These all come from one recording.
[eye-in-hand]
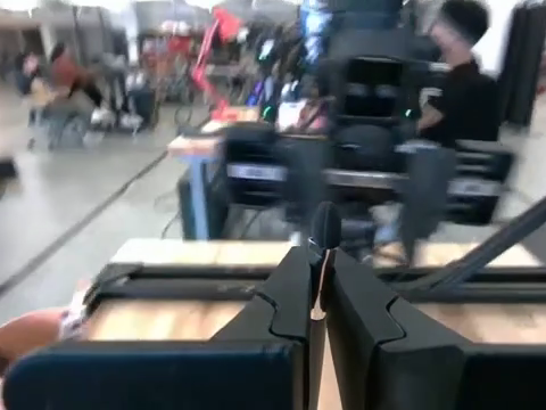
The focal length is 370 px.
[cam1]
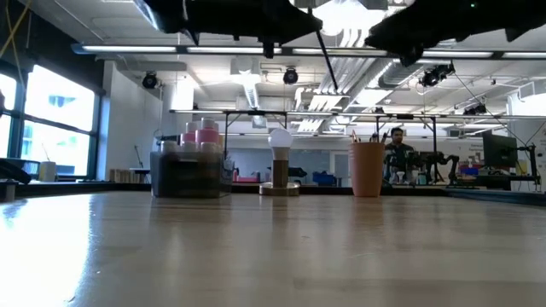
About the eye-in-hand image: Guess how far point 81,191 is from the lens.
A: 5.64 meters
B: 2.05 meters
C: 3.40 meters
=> C
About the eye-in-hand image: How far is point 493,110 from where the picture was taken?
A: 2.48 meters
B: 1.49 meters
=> B
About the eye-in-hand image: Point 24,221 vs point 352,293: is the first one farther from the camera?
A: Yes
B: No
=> A
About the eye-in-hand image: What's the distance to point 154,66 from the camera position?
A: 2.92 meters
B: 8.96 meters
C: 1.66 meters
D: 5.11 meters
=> D
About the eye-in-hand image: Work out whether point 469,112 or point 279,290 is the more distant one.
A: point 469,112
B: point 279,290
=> A
